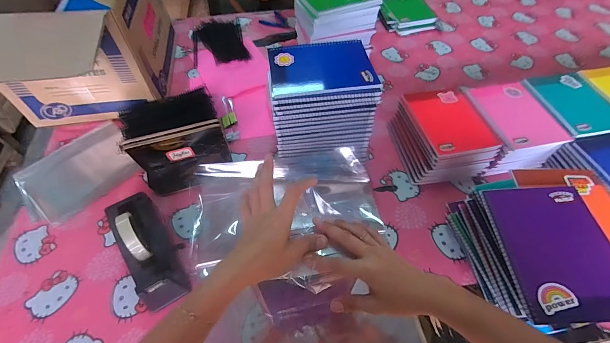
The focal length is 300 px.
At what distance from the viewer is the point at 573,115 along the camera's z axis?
2.549ft

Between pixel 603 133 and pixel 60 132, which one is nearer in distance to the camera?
pixel 603 133

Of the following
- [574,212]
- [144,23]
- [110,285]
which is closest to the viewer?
[574,212]

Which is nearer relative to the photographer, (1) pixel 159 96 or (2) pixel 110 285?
(2) pixel 110 285

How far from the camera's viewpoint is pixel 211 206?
2.226 ft

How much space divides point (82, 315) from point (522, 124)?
1062mm

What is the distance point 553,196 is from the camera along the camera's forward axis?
48.3 cm

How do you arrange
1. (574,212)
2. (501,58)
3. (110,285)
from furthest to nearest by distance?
(501,58) > (110,285) > (574,212)

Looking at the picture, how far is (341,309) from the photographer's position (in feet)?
1.262

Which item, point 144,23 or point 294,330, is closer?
point 294,330

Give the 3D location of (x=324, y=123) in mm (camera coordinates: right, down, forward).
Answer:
(40, -98, 610)

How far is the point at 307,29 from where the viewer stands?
0.874 metres

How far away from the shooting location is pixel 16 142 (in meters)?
2.048

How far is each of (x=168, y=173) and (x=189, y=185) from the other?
0.188 ft

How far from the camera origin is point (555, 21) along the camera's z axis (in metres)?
1.170

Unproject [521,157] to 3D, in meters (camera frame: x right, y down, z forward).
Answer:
(0.544, -0.036, 0.757)

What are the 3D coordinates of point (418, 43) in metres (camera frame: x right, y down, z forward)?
(0.403, -0.457, 1.070)

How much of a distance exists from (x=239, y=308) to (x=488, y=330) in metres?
0.398

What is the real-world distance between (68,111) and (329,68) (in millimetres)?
726

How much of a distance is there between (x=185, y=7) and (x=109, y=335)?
2296 millimetres

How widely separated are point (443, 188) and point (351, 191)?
0.215 m

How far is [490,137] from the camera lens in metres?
0.670

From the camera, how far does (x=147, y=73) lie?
0.784m
